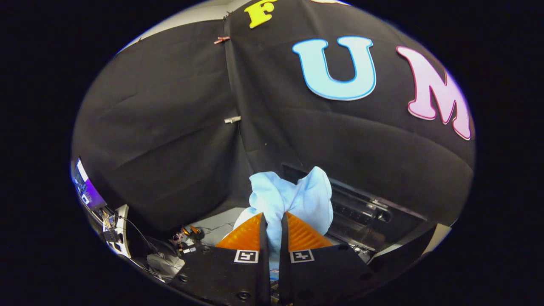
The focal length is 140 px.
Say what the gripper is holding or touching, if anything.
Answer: Apparently a light blue cloth
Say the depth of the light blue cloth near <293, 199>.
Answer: 15 cm
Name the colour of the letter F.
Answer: Yellow
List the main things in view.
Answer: A gripper with orange fingers, a light blue cloth, black fabric, colourful letters, some wires and a dark metallic object are in view.
